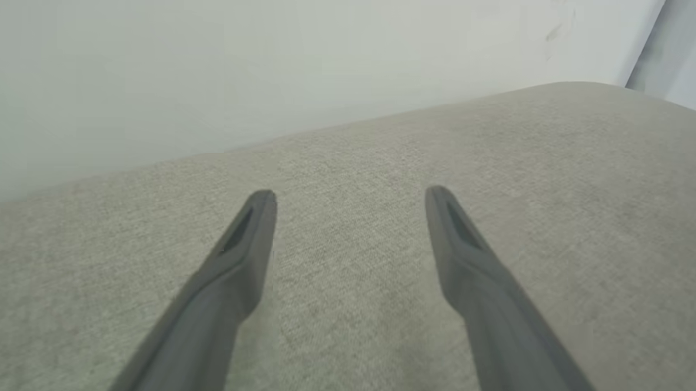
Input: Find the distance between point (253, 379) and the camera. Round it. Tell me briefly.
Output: 12 cm from the camera.
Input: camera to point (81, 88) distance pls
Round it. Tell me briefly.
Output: About 32 cm.
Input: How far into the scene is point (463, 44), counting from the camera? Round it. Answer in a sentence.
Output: Its depth is about 52 cm.
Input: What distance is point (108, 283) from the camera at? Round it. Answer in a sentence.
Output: It's roughly 15 cm from the lens.
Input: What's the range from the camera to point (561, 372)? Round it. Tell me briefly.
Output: Looks like 6 cm.
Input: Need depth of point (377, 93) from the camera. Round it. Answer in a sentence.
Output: It's roughly 50 cm from the lens.
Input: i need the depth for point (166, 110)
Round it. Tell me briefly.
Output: 37 cm or so.
